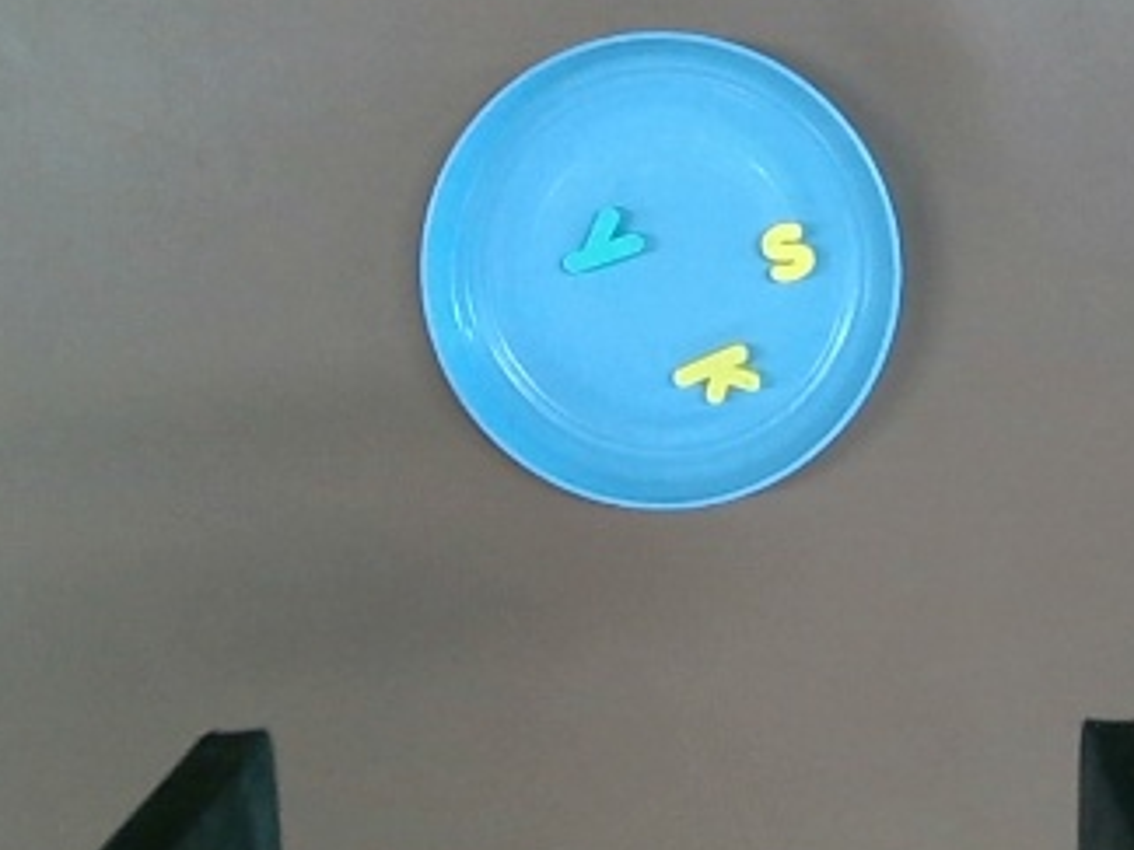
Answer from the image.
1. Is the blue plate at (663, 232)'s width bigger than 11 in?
No
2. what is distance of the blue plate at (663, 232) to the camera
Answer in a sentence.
The distance from the camera to the blue plate at (663, 232) is 57.6 cm.
